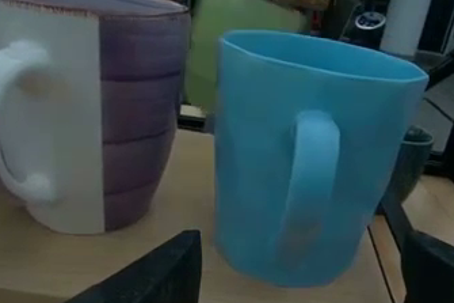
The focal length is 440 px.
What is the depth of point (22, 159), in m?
0.17
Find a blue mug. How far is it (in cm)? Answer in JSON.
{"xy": [306, 152], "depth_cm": 13.8}
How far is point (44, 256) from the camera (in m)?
0.19
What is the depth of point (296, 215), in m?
0.15
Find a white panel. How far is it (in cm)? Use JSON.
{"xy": [72, 101], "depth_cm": 16.3}
